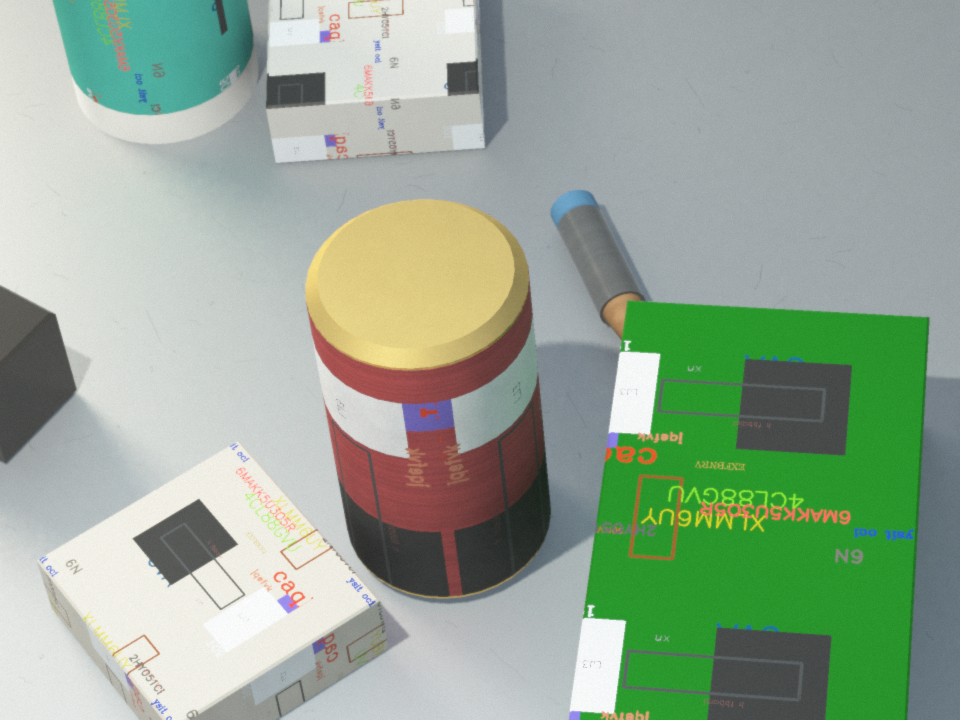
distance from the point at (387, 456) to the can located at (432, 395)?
34 mm

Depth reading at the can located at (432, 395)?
871 mm

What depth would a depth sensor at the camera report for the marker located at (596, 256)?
1020 mm

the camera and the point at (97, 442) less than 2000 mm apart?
yes

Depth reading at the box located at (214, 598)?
926 mm

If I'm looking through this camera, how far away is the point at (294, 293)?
1041 mm

